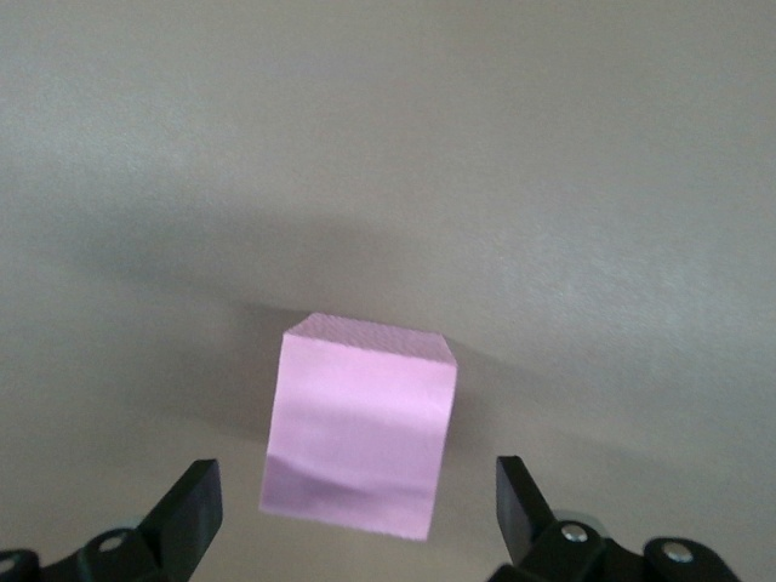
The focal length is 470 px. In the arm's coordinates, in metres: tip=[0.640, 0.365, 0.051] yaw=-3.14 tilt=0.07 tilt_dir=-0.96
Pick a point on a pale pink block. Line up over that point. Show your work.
Pale pink block: at (365, 388)
Going straight down, the gripper lands at: (360, 463)
Gap right in the picture: about 0.003 m
Gap up in the picture: about 0.028 m
Picture right, in the arm's axes = (cos(yaw), sin(yaw)) = (cos(-3.14), sin(-3.14)) = (-1.000, -0.002)
Picture up, in the arm's axes = (-sin(yaw), cos(yaw)) = (0.002, -1.000)
Move = gap right * picture right + gap up * picture up = 0.003 * (-1.000, -0.002) + 0.028 * (0.002, -1.000) = (-0.003, -0.028) m
Target = tip + move = (0.640, 0.365) + (-0.003, -0.028) = (0.637, 0.337) m
Distance to move = sqrt((-0.003)^2 + (-0.028)^2) = 0.028 m
Lined up already (within 0.02 m)? 0.028 >= 0.02, so no
